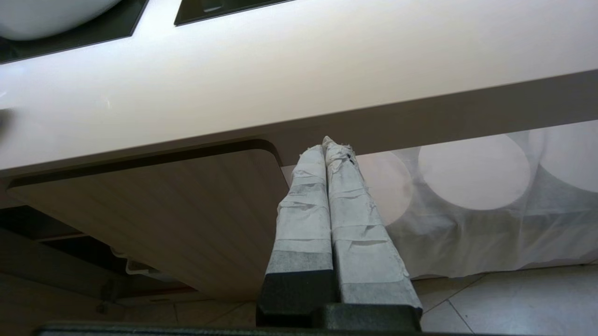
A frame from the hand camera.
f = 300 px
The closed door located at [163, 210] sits 48.7 centimeters from the camera.
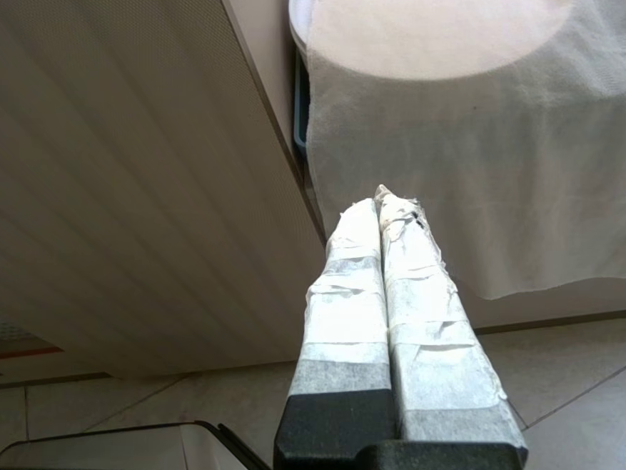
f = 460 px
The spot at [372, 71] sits 34.0 centimeters from the camera.
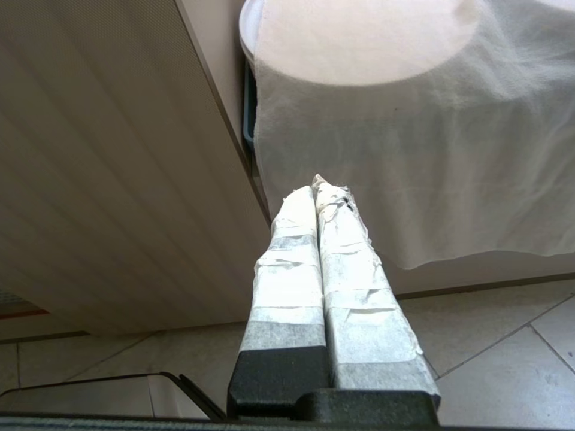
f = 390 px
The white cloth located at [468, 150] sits 37.0 centimeters from the camera.
